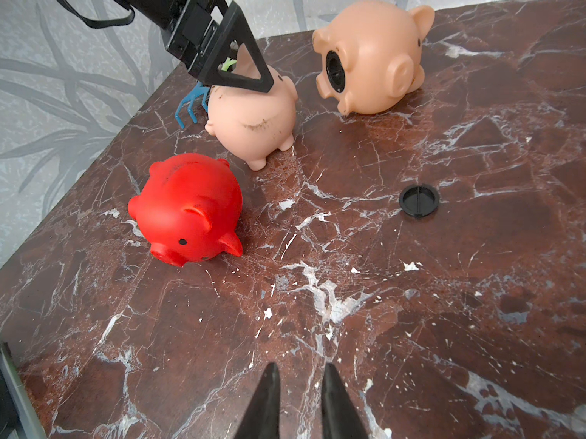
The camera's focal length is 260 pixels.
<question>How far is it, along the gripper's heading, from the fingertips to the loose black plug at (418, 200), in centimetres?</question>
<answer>17.5 centimetres</answer>
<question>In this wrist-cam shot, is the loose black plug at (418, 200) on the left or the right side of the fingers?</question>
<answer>right</answer>
